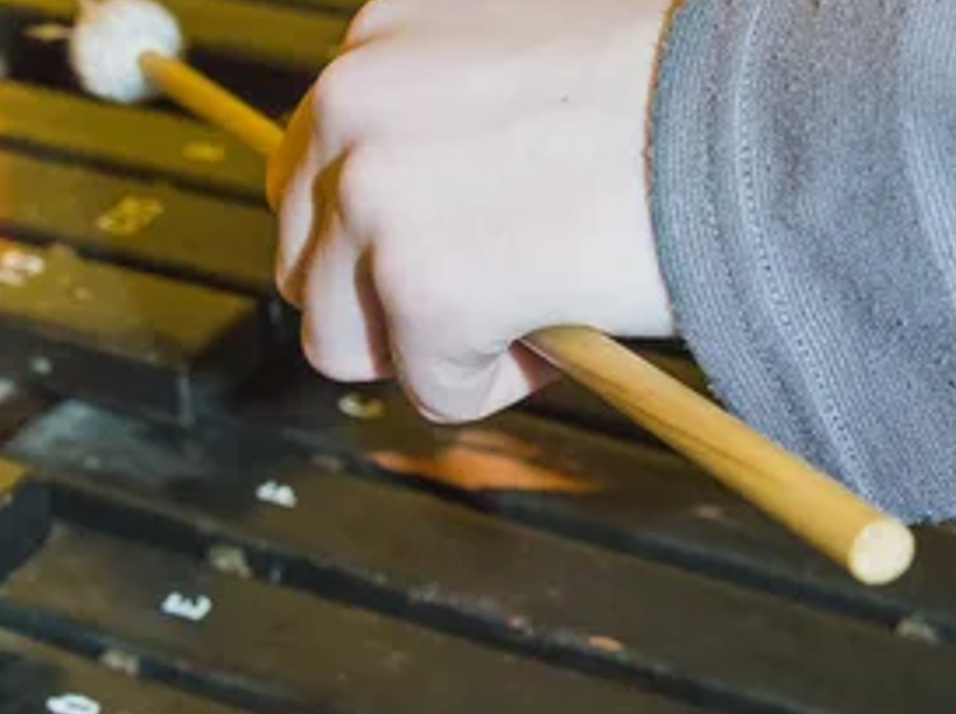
Query: please estimate depth for the mallet at x=590, y=358
Result: roughly 83.6 cm
